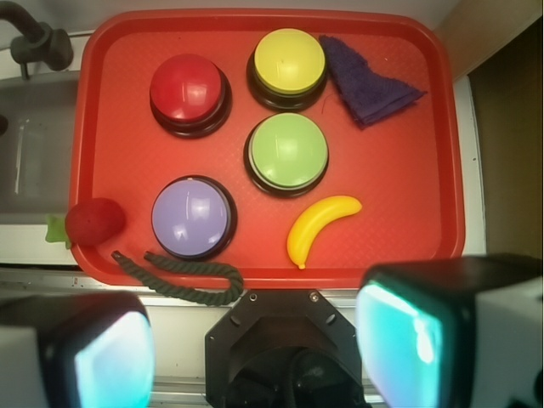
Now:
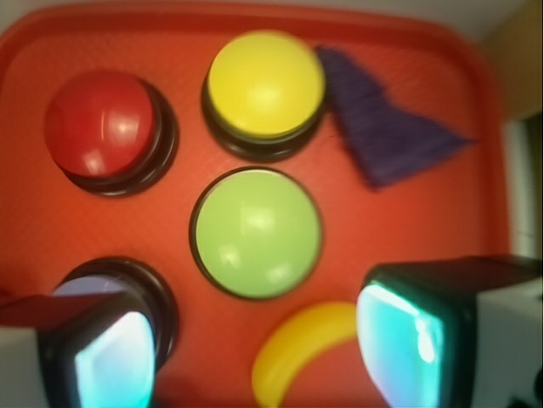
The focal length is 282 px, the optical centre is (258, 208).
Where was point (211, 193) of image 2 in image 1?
[257, 129]
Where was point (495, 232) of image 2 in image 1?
[447, 154]
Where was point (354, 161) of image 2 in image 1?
[348, 110]
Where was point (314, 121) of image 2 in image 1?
[321, 82]
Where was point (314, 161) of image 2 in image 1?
[321, 111]
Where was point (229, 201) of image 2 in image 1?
[270, 131]
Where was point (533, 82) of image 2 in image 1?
[468, 50]
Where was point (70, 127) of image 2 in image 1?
[169, 89]
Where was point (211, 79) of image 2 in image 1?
[255, 58]
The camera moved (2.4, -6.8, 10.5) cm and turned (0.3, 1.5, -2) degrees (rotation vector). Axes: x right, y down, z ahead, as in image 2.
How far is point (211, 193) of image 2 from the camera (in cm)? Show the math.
Same point in image 1: (257, 129)
Lens distortion: small
Without the rotation = (257, 129) rotated by (-0.3, -1.5, 2) degrees = (252, 130)
Disparity in y = 130 - 193 = -63 px
Pixels from centre = 130 - 208 = -78 px
Depth = (focal length * move down - pixels from centre * move ahead) / disparity = (282 * (-6.8) - (-78) * 10.5) / (-63) = (-1917.6 - (-819)) / (-63) = -1098.6 / (-63) = 17.4 cm
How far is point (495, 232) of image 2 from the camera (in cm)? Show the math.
Same point in image 1: (447, 154)
Lens distortion: too large to triangulate
Estimated depth: about 19.6 cm
